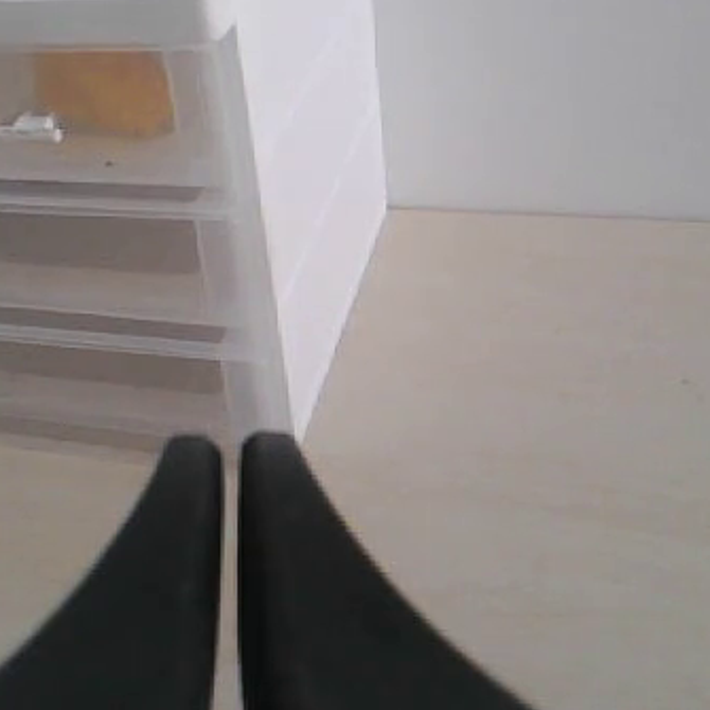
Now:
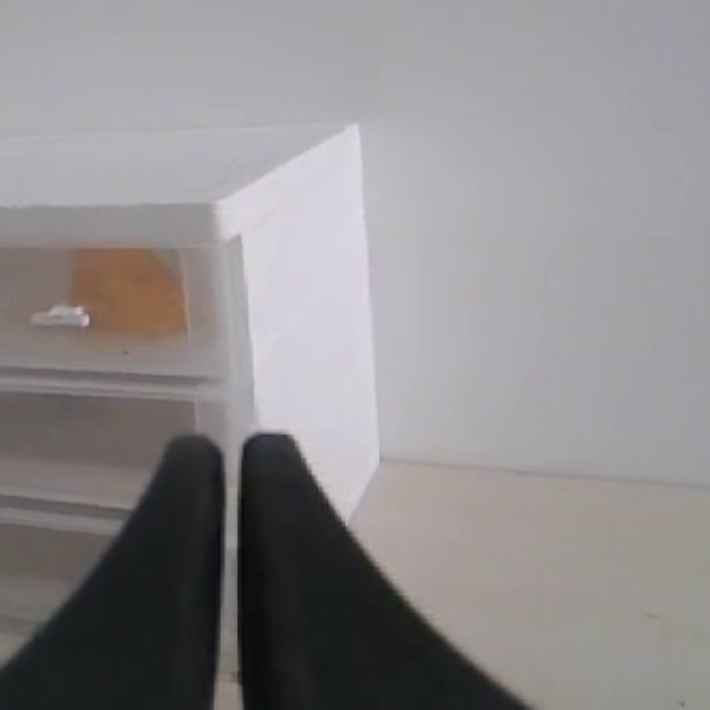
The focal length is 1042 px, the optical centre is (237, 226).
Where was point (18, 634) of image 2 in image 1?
[26, 437]
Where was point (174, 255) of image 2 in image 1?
[158, 53]
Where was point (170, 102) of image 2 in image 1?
out of view
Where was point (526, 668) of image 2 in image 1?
[555, 449]
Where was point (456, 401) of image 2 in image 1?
[470, 145]
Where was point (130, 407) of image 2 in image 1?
[120, 222]
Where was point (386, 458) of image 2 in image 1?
[394, 206]
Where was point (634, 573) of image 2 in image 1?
[663, 330]
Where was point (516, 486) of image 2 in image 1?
[532, 231]
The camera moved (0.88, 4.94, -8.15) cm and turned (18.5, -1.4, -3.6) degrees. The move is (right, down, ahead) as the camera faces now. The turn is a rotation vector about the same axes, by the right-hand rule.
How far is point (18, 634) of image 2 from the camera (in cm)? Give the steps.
In image 1: (26, 437)
Lens distortion: small
With the camera's turn undone = (26, 437) rotated by (-18.5, 1.4, 3.6) degrees = (1, 808)
Shift in y = 808 - 634 = 174 px
Pixels from centre = 808 - 226 = 582 px
Depth = (focal length * move down - pixels from centre * move ahead) / shift = (1042 * 4.94 - 582 * (-8.15)) / 174 = (5147.48 - (-4743.3)) / 174 = 9890.78 / 174 = 56.8 cm
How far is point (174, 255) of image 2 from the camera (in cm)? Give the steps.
In image 1: (158, 53)
Lens distortion: small
With the camera's turn undone = (158, 53) rotated by (-18.5, 1.4, 3.6) degrees = (184, 388)
Shift in y = 388 - 255 = 133 px
Pixels from centre = 388 - 226 = 162 px
Depth = (focal length * move down - pixels from centre * move ahead) / shift = (1042 * 4.94 - 162 * (-8.15)) / 133 = (5147.48 - (-1320.3)) / 133 = 6467.78 / 133 = 48.6 cm
